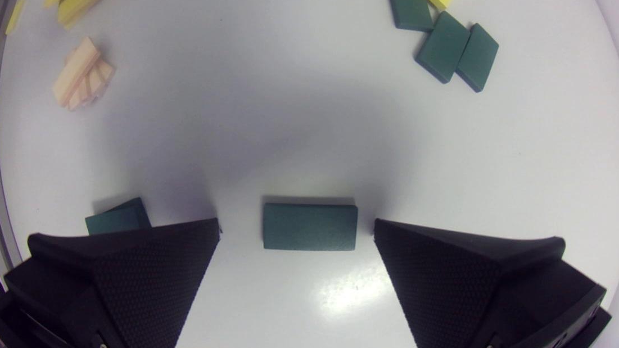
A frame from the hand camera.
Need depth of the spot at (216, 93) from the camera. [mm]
around 112 millimeters
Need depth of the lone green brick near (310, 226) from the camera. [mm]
around 114 millimeters
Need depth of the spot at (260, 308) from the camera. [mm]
around 121 millimeters
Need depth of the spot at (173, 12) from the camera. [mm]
around 107 millimeters
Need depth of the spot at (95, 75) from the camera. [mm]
around 97 millimeters
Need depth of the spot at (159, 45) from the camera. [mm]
around 108 millimeters
